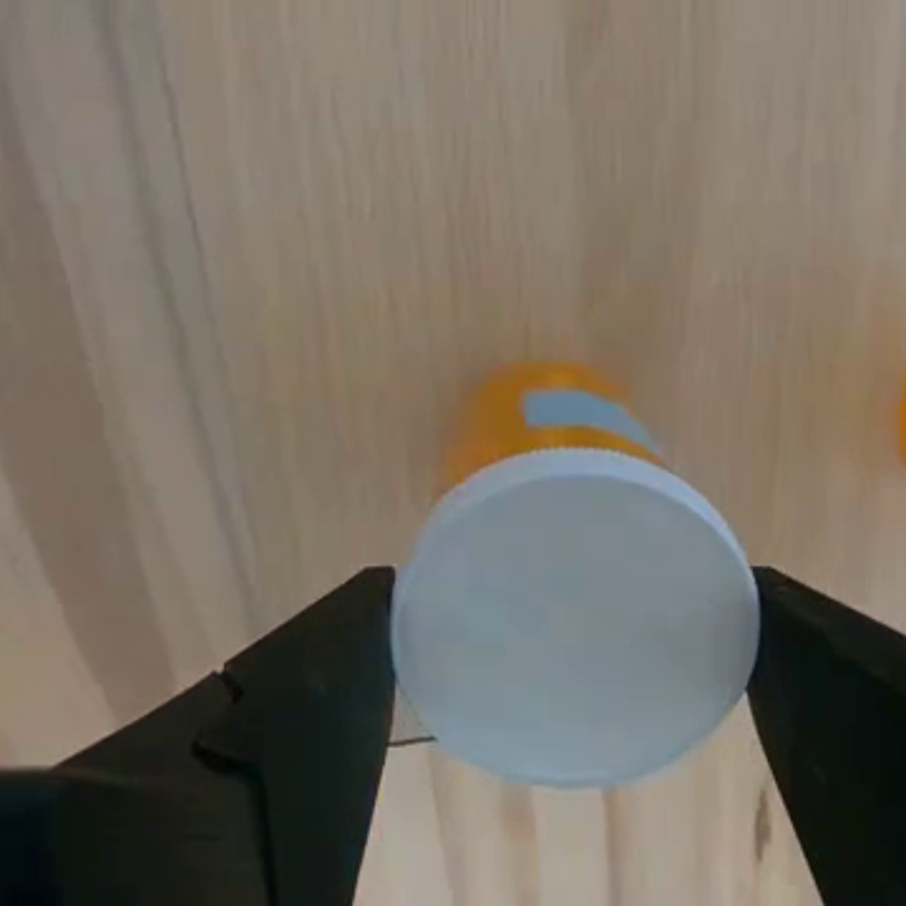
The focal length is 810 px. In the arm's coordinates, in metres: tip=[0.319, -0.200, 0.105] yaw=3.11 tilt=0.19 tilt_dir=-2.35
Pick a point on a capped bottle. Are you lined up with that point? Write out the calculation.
Capped bottle: at (575, 605)
Where the gripper would land: (578, 596)
Offset right in the image: about -0.004 m
Offset up in the image: about 0.005 m
Image right, in the arm's axes = (cos(yaw), sin(yaw)) = (cos(3.11), sin(3.11)) = (-1.000, 0.032)
Image up, in the arm's axes = (-sin(yaw), cos(yaw)) = (-0.032, -1.000)
Move = offset right * image right + offset up * image up = -0.004 * (-1.000, 0.032) + 0.005 * (-0.032, -1.000) = (0.004, -0.005) m
Target = tip + move = (0.319, -0.200) + (0.004, -0.005) = (0.323, -0.205) m
Distance to move = sqrt(0.004^2 + (-0.005)^2) = 0.006 m
Lined up (within 0.02 m)? 0.006 < 0.02, so yes
